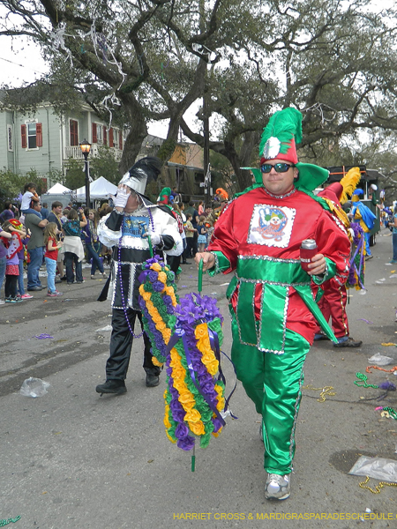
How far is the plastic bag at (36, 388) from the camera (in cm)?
414.8
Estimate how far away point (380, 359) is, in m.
4.808
